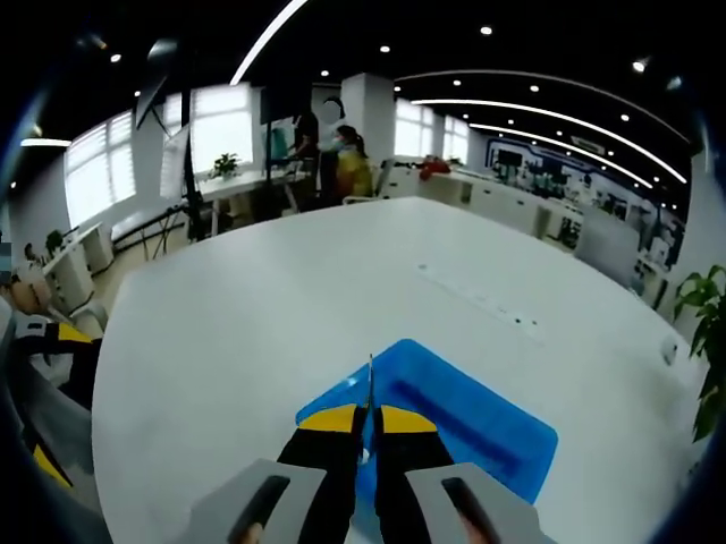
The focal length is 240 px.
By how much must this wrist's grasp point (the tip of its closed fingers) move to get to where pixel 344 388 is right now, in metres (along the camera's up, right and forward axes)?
(-0.011, -0.020, 0.041)

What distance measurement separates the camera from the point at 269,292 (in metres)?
0.350

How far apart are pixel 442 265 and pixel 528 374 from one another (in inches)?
10.67

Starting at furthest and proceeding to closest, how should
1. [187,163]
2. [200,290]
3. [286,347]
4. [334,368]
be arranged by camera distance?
[187,163] > [200,290] > [286,347] > [334,368]

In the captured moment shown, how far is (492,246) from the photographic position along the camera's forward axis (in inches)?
22.24

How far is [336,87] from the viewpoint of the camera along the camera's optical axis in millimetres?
3496

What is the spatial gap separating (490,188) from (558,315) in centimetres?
233.4

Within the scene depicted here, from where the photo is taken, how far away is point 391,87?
9.994ft

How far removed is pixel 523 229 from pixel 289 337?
250.7 centimetres

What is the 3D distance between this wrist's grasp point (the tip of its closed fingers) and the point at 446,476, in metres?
0.080

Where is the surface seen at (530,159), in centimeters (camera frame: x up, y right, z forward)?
(310.1, 390.5, 409.6)

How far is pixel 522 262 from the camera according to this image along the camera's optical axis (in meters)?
0.501

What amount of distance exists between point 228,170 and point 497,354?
323.4 cm

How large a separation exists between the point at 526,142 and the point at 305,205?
222.18 inches

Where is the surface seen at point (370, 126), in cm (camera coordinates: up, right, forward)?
(267.2, 6.5, 327.9)

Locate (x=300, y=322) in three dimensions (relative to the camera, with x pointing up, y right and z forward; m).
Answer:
(-0.043, -0.086, 0.300)

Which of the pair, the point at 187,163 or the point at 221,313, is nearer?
the point at 221,313

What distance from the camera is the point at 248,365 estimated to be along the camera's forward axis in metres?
0.233

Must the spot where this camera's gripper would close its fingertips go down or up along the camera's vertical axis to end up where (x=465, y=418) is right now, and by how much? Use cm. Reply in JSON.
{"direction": "down", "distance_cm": 5.2}

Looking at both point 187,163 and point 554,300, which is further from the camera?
point 187,163

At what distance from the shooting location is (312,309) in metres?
0.323

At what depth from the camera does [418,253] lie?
0.492m

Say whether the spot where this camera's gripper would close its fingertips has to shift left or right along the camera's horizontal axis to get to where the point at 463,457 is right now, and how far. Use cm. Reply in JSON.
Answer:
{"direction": "right", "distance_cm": 7.8}

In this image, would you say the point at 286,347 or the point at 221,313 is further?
the point at 221,313

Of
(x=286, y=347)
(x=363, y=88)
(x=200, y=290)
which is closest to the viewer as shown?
(x=286, y=347)

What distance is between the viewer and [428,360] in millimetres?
193

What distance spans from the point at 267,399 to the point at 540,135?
21.656 ft
